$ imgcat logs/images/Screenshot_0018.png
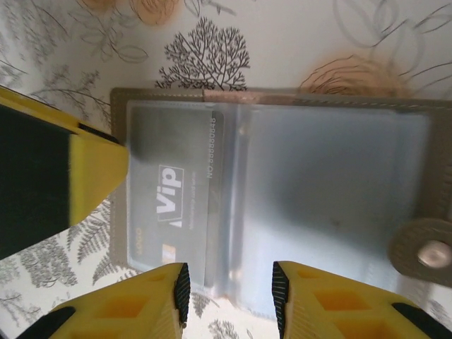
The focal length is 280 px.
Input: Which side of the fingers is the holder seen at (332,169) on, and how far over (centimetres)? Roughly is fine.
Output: 4 cm right
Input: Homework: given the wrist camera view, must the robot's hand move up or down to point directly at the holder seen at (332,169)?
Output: up
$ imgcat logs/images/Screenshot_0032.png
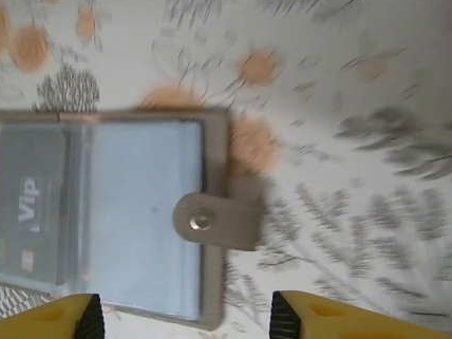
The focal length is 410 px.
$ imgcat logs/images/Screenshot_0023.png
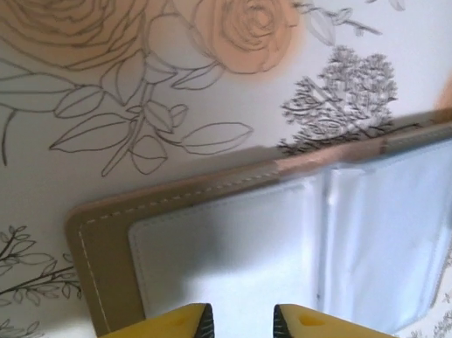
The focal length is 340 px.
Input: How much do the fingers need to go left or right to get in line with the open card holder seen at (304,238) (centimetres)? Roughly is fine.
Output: 2 cm right
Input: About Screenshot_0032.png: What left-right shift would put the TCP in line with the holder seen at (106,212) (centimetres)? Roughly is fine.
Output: 4 cm left
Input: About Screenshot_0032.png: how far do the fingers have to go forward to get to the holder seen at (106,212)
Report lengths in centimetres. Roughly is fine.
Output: 11 cm
